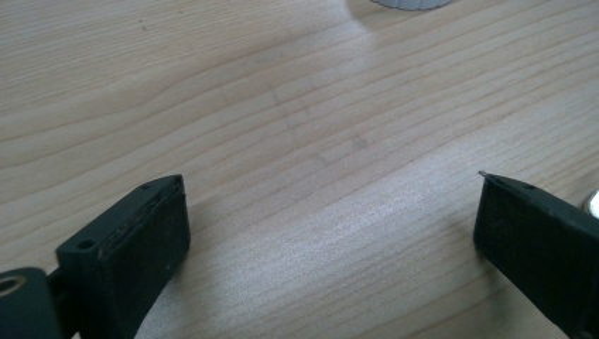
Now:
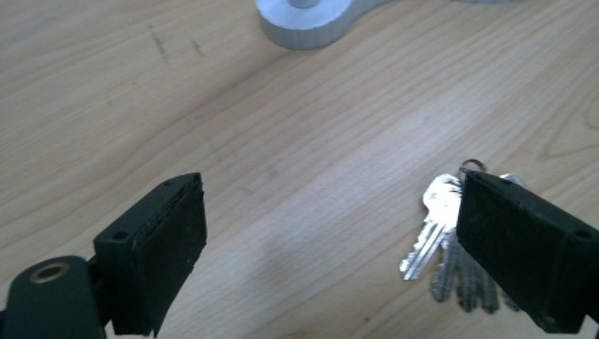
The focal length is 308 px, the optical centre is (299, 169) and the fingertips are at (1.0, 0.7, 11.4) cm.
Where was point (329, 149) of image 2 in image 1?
[439, 124]
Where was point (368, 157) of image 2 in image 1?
[493, 142]
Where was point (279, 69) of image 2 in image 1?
[370, 25]
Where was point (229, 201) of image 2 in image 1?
[294, 169]
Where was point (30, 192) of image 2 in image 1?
[5, 116]
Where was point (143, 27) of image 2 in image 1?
out of view
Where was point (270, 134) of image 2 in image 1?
[357, 95]
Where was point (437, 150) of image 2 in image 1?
[589, 148]
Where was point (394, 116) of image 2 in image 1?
[525, 99]
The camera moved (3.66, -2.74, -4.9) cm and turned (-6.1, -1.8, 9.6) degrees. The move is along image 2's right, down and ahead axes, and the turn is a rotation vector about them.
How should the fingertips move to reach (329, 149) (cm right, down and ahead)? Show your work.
Match in image 1: (439, 124)
Lens distortion: small
Without the rotation = (439, 124) rotated by (6.1, 1.8, -9.6) degrees = (442, 64)
Shift in x = 442 - 329 = 113 px
Pixels from centre = 442 - 299 = 143 px
Depth = (focal length * move right - pixels from centre * move ahead) / shift = (308 * 3.66 - 143 * (-4.9)) / 113 = (1127.28 - (-700.7)) / 113 = 1827.98 / 113 = 16.2 cm
Right of the camera = (x - centre x) * depth / focal length = (329 - 299) * 16.2 / 308 = 1.6 cm
Down from the camera = (y - centre y) * depth / focal length = (149 - 169) * 16.2 / 308 = -1.1 cm
Offset = (right, down, depth) - fingertips = (1.6, -1.1, 16.2) - (1.0, 0.7, 11.4) = (0.6, -1.8, 4.8) cm
Would the fingertips close on that exact spot? no
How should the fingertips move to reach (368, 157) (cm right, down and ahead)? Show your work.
Match in image 1: (493, 142)
Lens distortion: small
Without the rotation = (493, 142) rotated by (6.1, 1.8, -9.6) degrees = (501, 73)
Shift in x = 501 - 368 = 133 px
Pixels from centre = 501 - 299 = 202 px
Depth = (focal length * move right - pixels from centre * move ahead) / shift = (308 * 3.66 - 202 * (-4.9)) / 133 = (1127.28 - (-989.8)) / 133 = 2117.08 / 133 = 15.9 cm
Right of the camera = (x - centre x) * depth / focal length = (368 - 299) * 15.9 / 308 = 3.6 cm
Down from the camera = (y - centre y) * depth / focal length = (157 - 169) * 15.9 / 308 = -0.6 cm
Offset = (right, down, depth) - fingertips = (3.6, -0.6, 15.9) - (1.0, 0.7, 11.4) = (2.6, -1.3, 4.5) cm
Would the fingertips close on that exact spot? no
